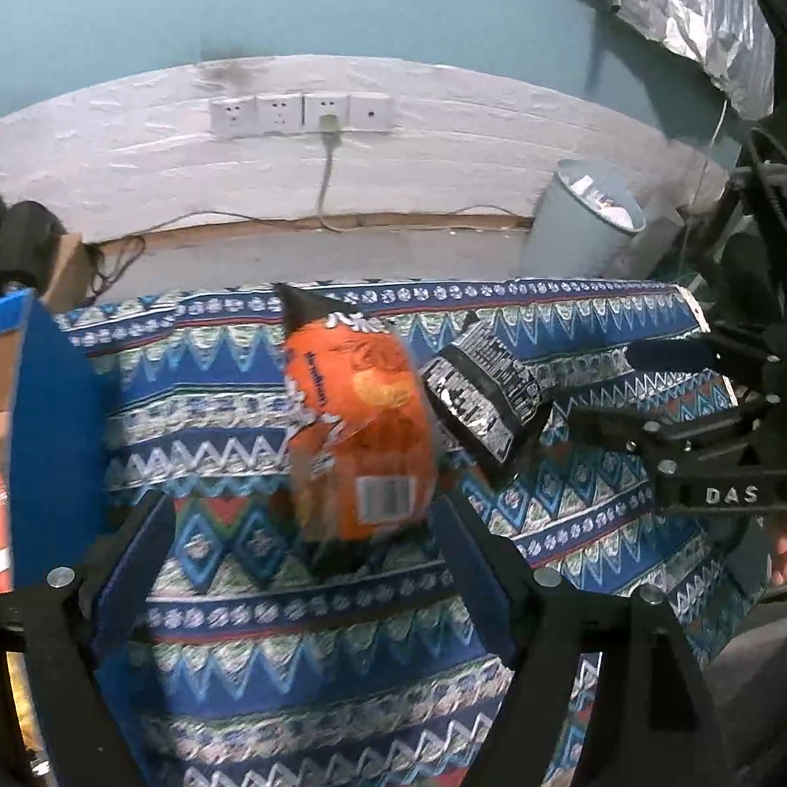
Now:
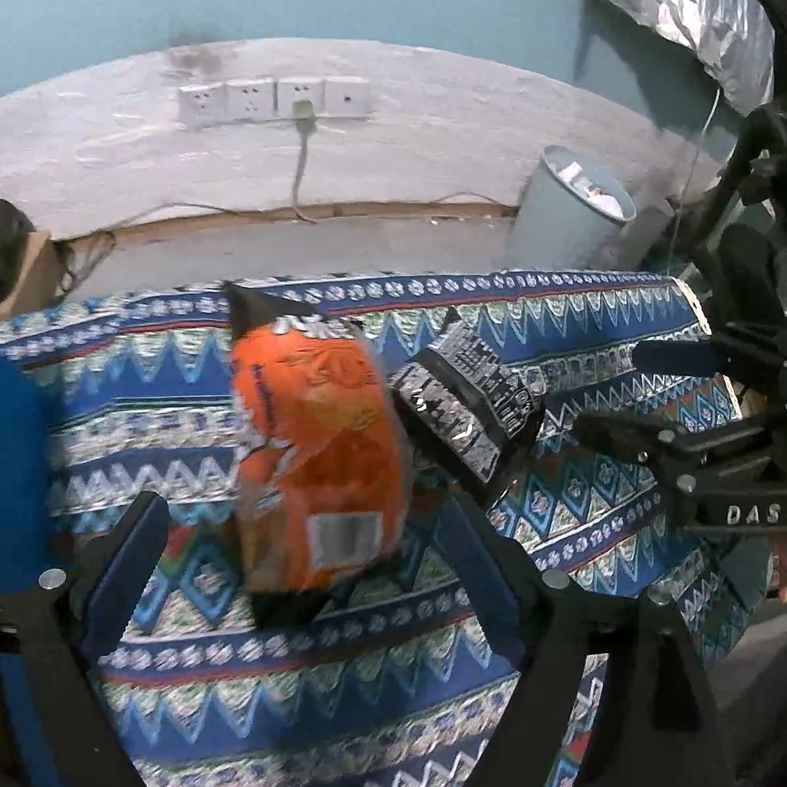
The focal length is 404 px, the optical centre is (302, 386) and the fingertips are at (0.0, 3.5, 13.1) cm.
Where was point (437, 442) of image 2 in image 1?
[459, 425]
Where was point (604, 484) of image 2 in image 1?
[608, 471]
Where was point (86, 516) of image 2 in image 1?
[145, 489]
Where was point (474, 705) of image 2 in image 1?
[493, 668]
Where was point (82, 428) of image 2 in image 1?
[142, 411]
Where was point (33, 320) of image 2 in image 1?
[89, 314]
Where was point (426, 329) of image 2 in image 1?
[449, 330]
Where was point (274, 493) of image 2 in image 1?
[328, 458]
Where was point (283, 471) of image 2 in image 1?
[333, 442]
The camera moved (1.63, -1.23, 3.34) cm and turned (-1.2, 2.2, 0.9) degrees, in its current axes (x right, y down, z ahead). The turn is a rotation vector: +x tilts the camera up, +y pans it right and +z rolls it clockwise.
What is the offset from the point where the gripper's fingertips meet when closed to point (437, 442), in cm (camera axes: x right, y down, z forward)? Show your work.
Same point in image 1: (459, 425)
Lens distortion: small
Corrected for the turn = (459, 425) rotated by (1.2, -2.2, -0.9) degrees = (442, 414)
Shift in y = 414 − 442 = -28 px
Pixels from centre = 414 − 386 = 28 px
Depth = (focal length × move down − pixels from centre × move ahead) / shift = (404 × (-1.23) − 28 × 3.34) / (-28) = (-496.92 − 93.52) / (-28) = -590.44 / (-28) = 21.1 cm
Right of the camera ≈ 7.4 cm
Down from the camera ≈ 3.0 cm
Offset = (right, down, depth) − fingertips = (7.4, 3.0, 21.1) − (0.0, 3.5, 13.1) = (7.4, -0.5, 8.0) cm
Between the fingers? no
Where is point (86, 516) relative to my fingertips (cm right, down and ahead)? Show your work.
Same point in image 1: (145, 489)
Lens distortion: too large to triangulate
Estimated depth ≈ 19.5 cm
Right of the camera ≈ -12.2 cm
Down from the camera ≈ 7.3 cm
Offset = (right, down, depth) − fingertips = (-12.2, 7.3, 19.5) − (0.0, 3.5, 13.1) = (-12.2, 3.8, 6.4) cm
Between the fingers? no
